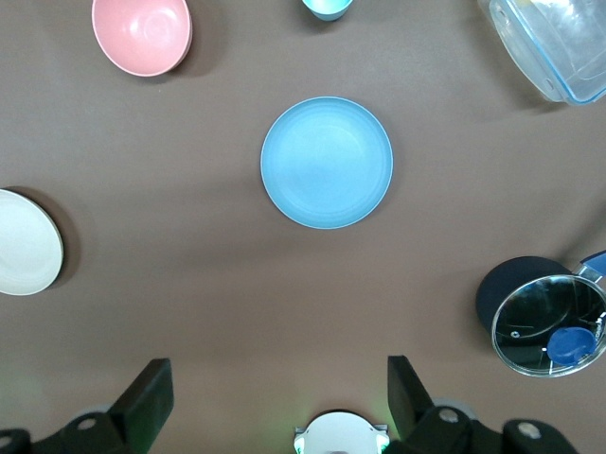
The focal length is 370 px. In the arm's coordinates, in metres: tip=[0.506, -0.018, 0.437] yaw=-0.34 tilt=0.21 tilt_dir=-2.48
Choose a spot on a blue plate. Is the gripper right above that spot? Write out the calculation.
Blue plate: at (327, 158)
Going straight down, the gripper lands at: (326, 188)
Gap right in the picture ≈ 0.002 m
Gap up in the picture ≈ 0.045 m
Picture right, in the arm's axes = (cos(yaw), sin(yaw)) = (cos(-0.34), sin(-0.34)) = (0.943, -0.333)
Picture up, in the arm's axes = (-sin(yaw), cos(yaw)) = (0.333, 0.943)
Move = gap right × picture right + gap up × picture up = 0.002 × (0.943, -0.333) + 0.045 × (0.333, 0.943) = (0.017, 0.042) m
Target = tip + move = (0.506, -0.018) + (0.017, 0.042) = (0.523, 0.024) m
Distance to move = √(0.017² + 0.042²) = 0.045 m
Lined up (within 0.02 m)? 0.045 ≥ 0.02, so no
